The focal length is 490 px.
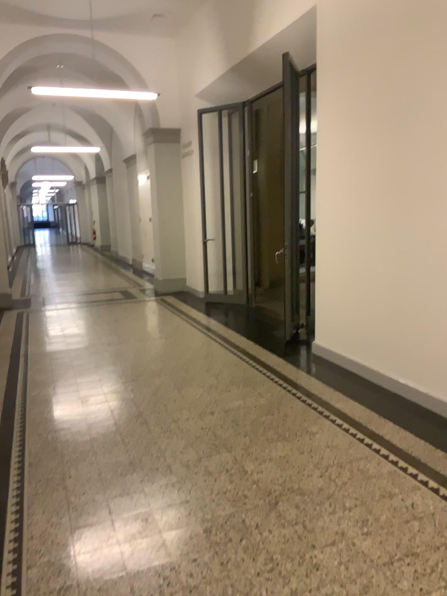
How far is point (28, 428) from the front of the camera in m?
3.55

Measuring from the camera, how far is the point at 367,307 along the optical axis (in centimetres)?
432

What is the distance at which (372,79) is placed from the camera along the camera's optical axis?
3996mm

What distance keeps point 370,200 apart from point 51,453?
3.12m

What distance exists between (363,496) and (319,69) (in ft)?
12.6

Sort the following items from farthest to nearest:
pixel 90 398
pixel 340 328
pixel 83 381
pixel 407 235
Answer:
pixel 340 328, pixel 83 381, pixel 90 398, pixel 407 235

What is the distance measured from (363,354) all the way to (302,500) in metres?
2.12

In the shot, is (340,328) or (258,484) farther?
(340,328)

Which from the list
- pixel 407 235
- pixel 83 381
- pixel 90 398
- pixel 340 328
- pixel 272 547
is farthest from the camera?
pixel 340 328

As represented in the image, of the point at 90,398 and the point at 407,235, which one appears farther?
the point at 90,398

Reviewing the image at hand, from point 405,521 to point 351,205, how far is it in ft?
9.18

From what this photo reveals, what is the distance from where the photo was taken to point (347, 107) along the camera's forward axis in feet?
14.3

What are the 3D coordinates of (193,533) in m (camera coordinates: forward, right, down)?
(2.35, -0.14, 1.15)

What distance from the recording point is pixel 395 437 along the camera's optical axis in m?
3.24

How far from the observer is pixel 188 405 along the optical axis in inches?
152

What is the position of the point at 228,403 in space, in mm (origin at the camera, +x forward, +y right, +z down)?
(3904, 44, 879)

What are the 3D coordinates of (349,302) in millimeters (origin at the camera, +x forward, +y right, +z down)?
(4609, 1182, 105)

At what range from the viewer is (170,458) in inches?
120

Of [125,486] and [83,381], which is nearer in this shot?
[125,486]

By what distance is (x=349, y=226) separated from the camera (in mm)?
4512

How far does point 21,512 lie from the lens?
2557 mm

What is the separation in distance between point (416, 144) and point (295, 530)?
9.02 ft

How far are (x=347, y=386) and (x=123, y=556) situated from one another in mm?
2519
